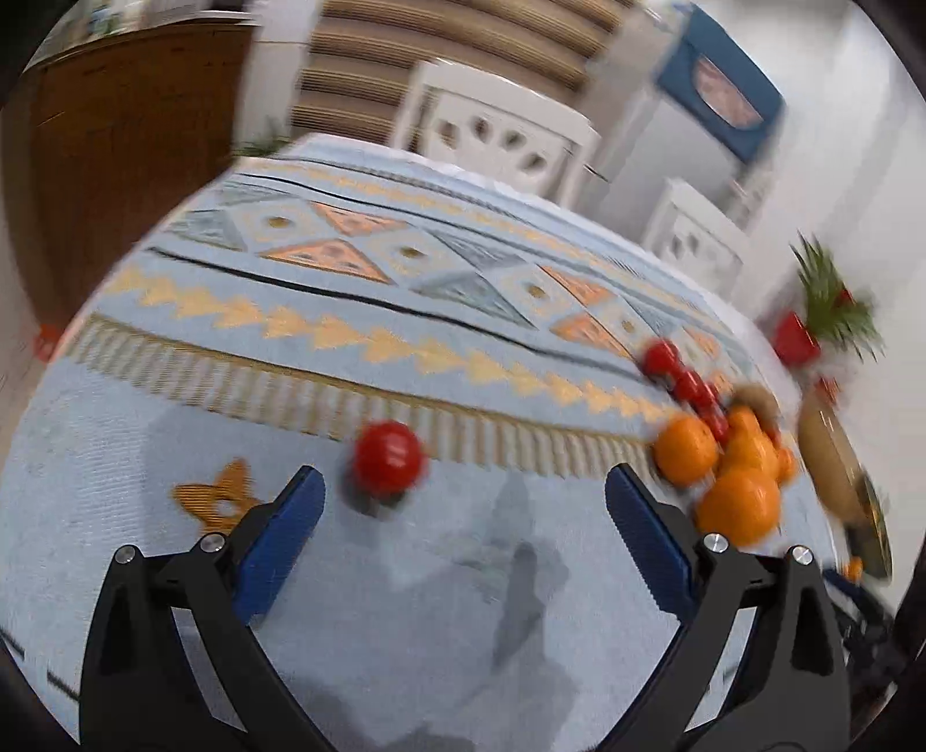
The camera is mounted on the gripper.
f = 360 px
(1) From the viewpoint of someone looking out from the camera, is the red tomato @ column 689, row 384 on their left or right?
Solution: Right.
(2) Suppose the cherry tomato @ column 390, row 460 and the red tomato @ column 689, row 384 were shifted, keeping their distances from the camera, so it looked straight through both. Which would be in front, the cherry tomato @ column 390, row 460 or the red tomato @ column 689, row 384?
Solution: The cherry tomato.
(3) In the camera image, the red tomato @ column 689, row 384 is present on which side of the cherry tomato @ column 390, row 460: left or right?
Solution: Right.
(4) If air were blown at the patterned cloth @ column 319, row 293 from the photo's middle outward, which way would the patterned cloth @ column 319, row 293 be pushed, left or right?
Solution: Left.
